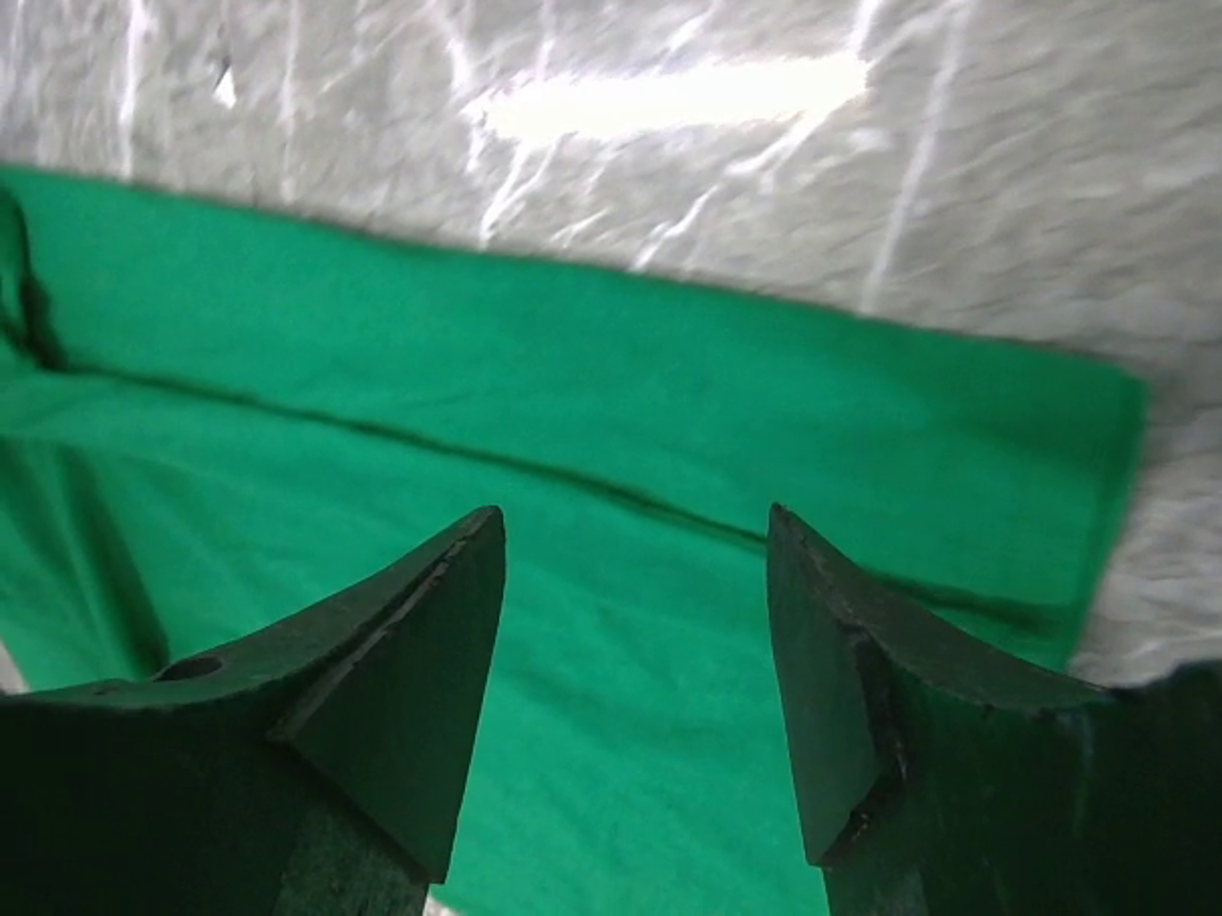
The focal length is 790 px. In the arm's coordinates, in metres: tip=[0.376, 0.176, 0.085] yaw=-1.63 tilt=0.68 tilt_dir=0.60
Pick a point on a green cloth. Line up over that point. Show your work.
Green cloth: at (252, 403)
Where the gripper would land: (756, 419)
Offset right in the image: about -0.192 m
Offset up in the image: about -0.022 m, ignoring height (the point only appears above the landing spot because of the viewpoint)
Image right, in the arm's axes = (cos(yaw), sin(yaw)) = (cos(-1.63), sin(-1.63)) = (-0.059, -0.998)
Image up, in the arm's axes = (-sin(yaw), cos(yaw)) = (0.998, -0.059)
Move = offset right * image right + offset up * image up = -0.192 * (-0.059, -0.998) + (-0.022) * (0.998, -0.059) = (-0.011, 0.193) m
Target = tip + move = (0.376, 0.176) + (-0.011, 0.193) = (0.365, 0.369) m
Distance to move = sqrt((-0.011)^2 + 0.193^2) = 0.193 m
Already lined up (within 0.02 m)? 0.193 >= 0.02, so no
